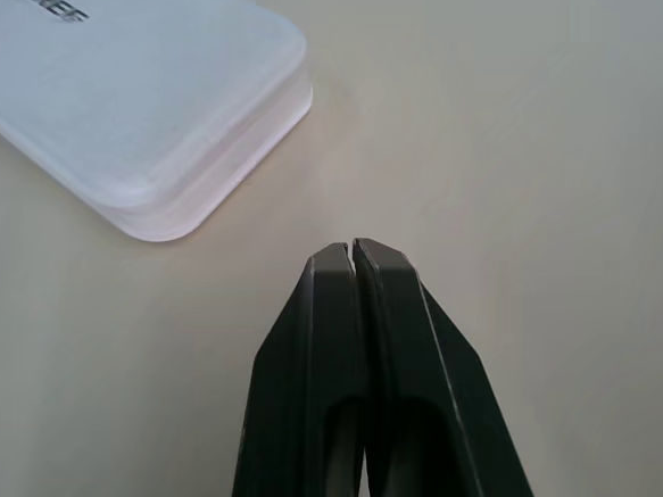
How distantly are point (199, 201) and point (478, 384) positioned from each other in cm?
9.8

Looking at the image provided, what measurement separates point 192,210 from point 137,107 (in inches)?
1.26

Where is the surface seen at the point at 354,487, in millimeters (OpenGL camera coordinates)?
(3, -33, -62)

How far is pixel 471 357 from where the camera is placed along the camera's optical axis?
6.3 cm

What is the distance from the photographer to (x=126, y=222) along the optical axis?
124 mm

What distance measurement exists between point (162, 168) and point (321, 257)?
0.059 metres

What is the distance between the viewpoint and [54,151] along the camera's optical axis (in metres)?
0.116

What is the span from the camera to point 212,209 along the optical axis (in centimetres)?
13.8

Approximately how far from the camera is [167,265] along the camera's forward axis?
13.8cm

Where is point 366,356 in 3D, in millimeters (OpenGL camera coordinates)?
(5, -15, -64)

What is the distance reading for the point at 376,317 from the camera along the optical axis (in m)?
0.065

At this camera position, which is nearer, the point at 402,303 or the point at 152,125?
the point at 402,303

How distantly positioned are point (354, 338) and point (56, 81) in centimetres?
12.2

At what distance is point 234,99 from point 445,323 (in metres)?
0.088

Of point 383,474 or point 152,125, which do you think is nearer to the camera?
point 383,474

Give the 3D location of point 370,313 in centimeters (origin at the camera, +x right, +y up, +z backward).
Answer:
(0.6, -1.0, -6.8)

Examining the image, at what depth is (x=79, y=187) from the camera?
4.47 inches

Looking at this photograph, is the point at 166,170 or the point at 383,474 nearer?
the point at 383,474

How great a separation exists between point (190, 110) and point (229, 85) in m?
0.013

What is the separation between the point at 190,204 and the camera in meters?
0.128

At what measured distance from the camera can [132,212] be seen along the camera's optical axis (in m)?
0.118
